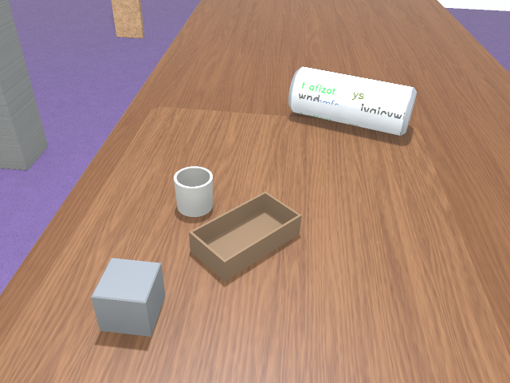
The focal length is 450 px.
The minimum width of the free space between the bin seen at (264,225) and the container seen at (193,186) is 27 millimeters.
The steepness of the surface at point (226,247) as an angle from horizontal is 0°.
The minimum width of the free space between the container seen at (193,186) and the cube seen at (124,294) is 86 millimeters.
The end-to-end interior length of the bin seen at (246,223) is 75 millimeters.
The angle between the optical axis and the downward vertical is 54°.
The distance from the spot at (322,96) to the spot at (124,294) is 321 millimeters.
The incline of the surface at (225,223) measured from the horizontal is 90°.
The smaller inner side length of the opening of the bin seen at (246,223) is 38 millimeters.
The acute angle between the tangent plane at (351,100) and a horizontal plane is 67°.
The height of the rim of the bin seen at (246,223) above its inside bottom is 17 millimeters.
